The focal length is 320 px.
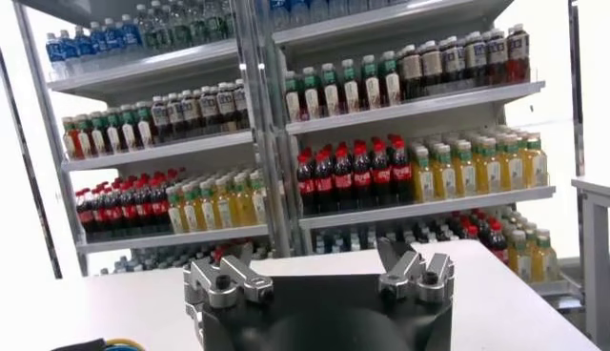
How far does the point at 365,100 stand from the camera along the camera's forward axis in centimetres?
116.9

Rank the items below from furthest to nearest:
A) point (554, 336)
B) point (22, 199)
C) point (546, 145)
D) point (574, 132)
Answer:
point (22, 199) → point (546, 145) → point (574, 132) → point (554, 336)

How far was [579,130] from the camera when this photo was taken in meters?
0.94

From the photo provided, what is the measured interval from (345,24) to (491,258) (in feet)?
3.07

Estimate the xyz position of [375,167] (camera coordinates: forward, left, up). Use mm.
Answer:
(1144, -241, 43)

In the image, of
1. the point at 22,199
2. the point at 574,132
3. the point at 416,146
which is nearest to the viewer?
the point at 574,132

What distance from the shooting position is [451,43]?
3.578 feet

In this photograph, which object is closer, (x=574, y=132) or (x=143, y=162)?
(x=574, y=132)

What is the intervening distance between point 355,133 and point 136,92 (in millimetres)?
1115

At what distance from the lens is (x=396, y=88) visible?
112.1cm

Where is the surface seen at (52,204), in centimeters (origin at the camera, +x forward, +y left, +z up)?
(214.4, 174.9, -17.3)

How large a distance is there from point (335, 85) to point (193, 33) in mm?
604

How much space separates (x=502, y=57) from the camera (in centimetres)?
106.2

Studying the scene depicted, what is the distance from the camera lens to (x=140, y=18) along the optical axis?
1.28 m

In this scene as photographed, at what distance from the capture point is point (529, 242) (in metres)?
1.12

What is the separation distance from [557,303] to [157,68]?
170.2 cm

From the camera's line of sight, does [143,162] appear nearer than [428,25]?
No

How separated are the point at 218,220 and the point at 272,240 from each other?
0.878 ft

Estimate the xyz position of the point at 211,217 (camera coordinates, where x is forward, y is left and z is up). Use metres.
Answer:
(1.252, 0.386, -0.153)

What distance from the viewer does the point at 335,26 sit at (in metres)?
1.14

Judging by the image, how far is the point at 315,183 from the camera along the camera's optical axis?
3.885ft

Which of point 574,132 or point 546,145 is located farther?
point 546,145

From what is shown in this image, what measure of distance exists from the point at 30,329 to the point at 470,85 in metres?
1.32
